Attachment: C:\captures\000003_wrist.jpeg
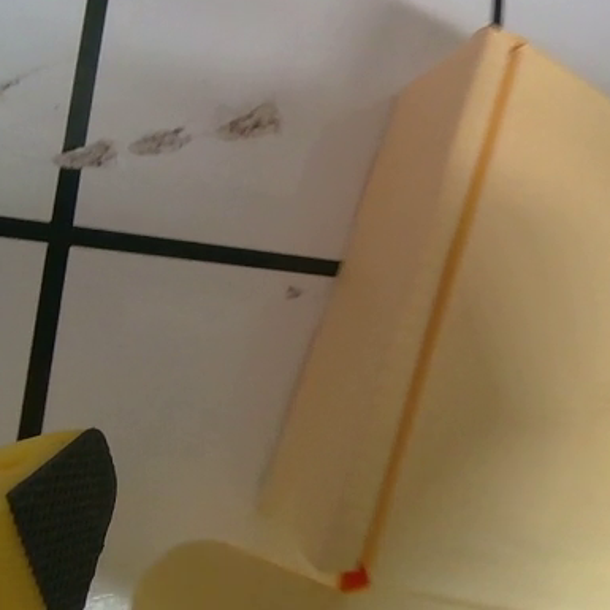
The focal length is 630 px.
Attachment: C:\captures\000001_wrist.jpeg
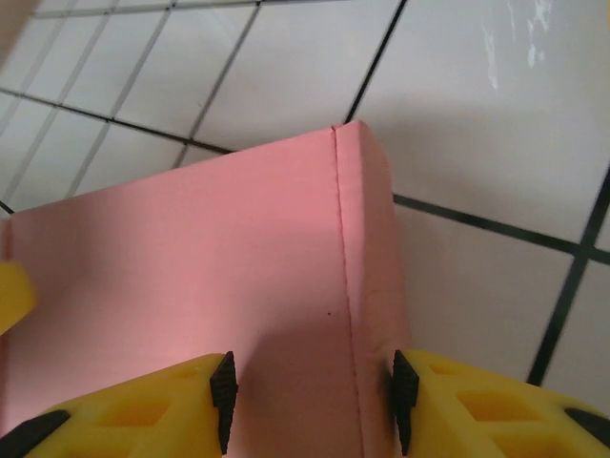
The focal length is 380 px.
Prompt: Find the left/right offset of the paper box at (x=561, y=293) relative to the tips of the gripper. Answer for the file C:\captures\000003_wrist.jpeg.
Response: Right: 1.4 inches

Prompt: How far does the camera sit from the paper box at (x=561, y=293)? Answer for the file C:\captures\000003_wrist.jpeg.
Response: About 4.8 inches

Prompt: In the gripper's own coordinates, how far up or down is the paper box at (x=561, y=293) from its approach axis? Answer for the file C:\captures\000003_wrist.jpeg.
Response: Up: 0.3 inches

